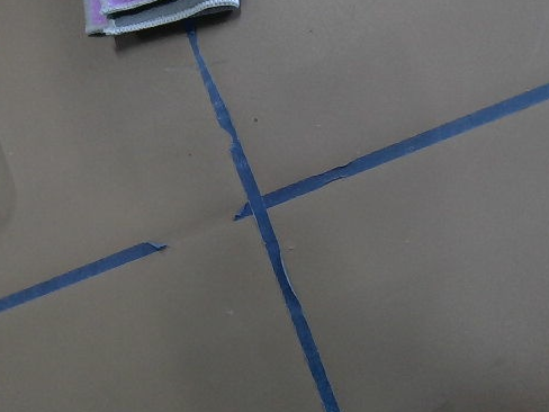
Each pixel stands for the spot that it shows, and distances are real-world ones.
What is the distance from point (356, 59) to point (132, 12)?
0.168m

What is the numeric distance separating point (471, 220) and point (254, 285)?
155 millimetres

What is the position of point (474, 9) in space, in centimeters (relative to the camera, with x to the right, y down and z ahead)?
(13.5, -13.3, 35.1)

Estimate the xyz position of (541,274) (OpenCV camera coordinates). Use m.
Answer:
(0.174, 0.044, 0.348)

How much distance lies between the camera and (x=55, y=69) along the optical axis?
1.296ft

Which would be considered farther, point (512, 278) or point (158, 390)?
point (158, 390)

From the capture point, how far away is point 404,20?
35.7 centimetres

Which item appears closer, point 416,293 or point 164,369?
point 416,293

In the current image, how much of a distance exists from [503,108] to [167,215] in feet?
0.805

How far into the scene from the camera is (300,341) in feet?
1.215

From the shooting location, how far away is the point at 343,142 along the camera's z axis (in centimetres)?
36.4

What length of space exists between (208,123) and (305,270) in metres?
0.127

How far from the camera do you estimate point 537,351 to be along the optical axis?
13.73 inches

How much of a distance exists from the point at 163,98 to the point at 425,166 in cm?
19.5

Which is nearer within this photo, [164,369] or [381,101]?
[381,101]

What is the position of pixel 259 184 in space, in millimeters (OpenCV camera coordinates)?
(-11, -16, 373)

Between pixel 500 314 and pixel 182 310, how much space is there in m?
0.218

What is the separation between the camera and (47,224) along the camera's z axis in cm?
39.7

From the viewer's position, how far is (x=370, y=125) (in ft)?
1.185

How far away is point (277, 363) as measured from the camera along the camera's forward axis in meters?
0.373

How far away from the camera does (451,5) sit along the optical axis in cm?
35.3
